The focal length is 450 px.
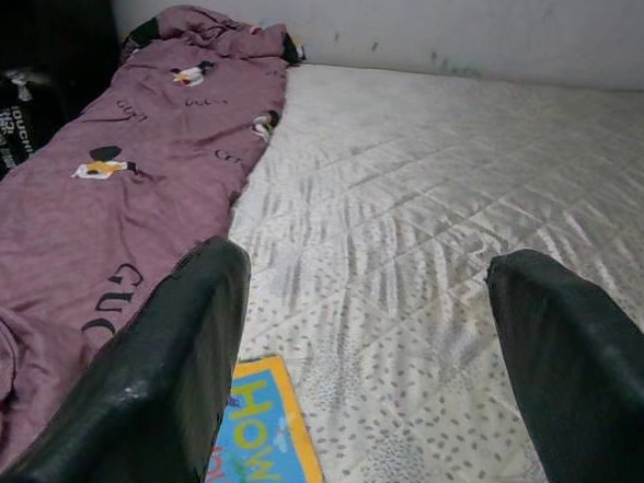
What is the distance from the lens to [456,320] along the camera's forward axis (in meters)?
0.589

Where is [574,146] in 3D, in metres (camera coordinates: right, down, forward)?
(0.607, -0.229, 1.057)

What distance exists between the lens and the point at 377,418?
474mm

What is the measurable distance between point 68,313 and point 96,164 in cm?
38.6

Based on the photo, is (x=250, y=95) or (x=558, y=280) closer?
(x=558, y=280)

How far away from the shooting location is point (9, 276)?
0.591 metres

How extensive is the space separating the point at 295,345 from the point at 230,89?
2.543 ft

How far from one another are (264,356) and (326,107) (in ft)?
2.552

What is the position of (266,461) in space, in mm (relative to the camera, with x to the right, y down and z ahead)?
(-53, 211, 430)

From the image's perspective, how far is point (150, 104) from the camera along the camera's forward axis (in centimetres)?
102.3

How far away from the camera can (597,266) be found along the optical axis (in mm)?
693

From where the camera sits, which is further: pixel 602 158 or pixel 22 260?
pixel 602 158

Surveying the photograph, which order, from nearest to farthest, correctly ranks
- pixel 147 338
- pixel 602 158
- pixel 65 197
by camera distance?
pixel 147 338
pixel 65 197
pixel 602 158

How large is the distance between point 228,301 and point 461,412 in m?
0.469

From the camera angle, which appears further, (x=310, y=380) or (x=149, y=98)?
(x=149, y=98)

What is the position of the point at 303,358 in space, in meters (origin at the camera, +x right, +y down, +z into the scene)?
(-0.021, 0.139, 0.532)

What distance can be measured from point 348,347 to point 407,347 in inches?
2.89

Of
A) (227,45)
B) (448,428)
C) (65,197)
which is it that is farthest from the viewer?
(227,45)

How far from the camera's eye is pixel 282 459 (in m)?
0.433

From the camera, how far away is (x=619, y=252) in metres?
0.729

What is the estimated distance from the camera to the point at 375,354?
0.540 metres

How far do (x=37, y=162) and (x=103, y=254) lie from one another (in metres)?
0.340

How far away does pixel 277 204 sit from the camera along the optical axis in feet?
2.569
